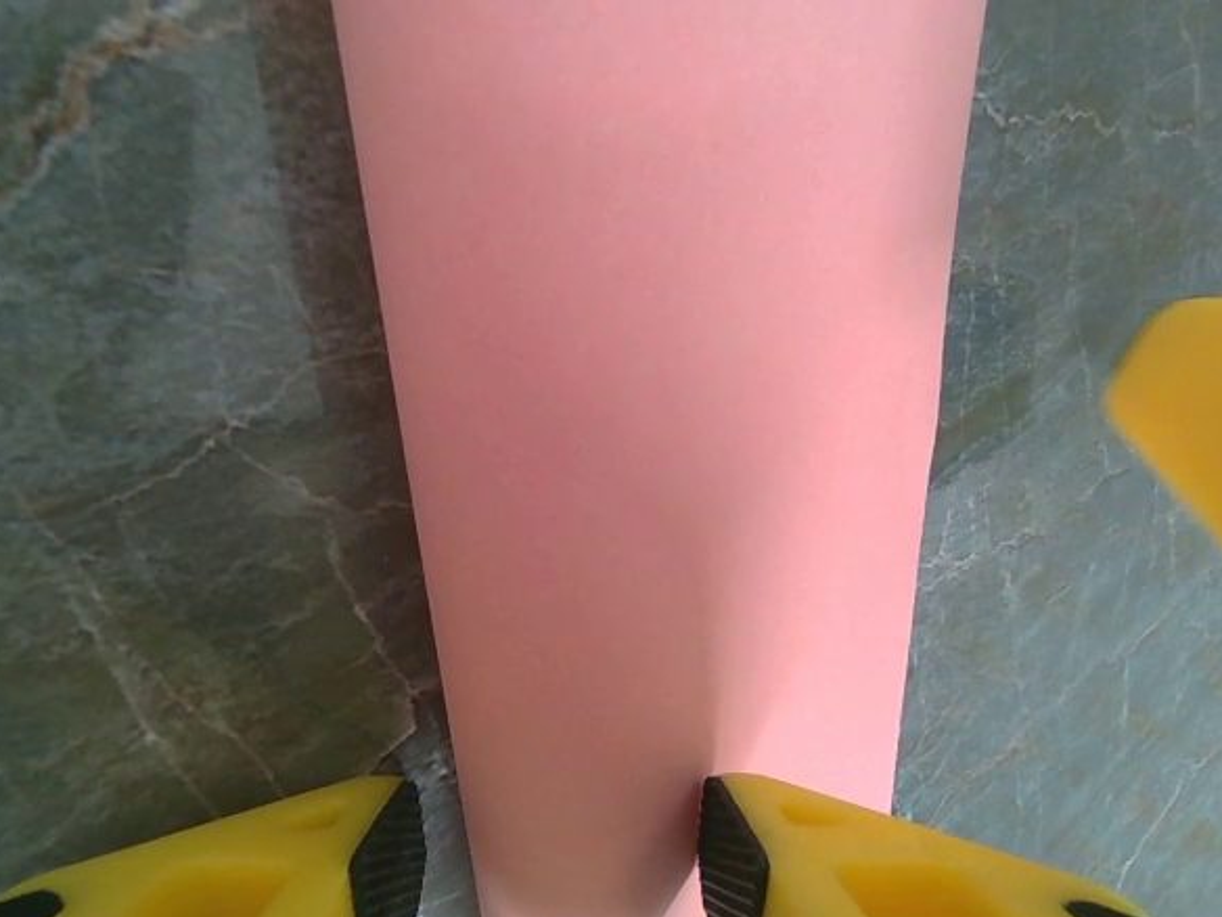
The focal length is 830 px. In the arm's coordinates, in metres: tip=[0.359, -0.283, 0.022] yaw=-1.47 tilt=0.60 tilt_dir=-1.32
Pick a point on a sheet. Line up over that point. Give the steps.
Sheet: pixel (662, 419)
Where the gripper would land: (556, 809)
Error right in the image ~ 0.012 m
Error up in the image ~ 0.044 m
Image right, in the arm's axes = (cos(yaw), sin(yaw)) = (cos(-1.47), sin(-1.47)) = (0.101, -0.995)
Image up, in the arm's axes = (-sin(yaw), cos(yaw)) = (0.995, 0.101)
Move = error right * image right + error up * image up = 0.012 * (0.101, -0.995) + 0.044 * (0.995, 0.101) = (0.045, -0.007) m
New position = tip + move = (0.359, -0.283) + (0.045, -0.007) = (0.404, -0.290) m
Length of the move = sqrt(0.045**2 + (-0.007)**2) = 0.046 m
Lined up already (within 0.02 m)? 0.046 >= 0.02, so no
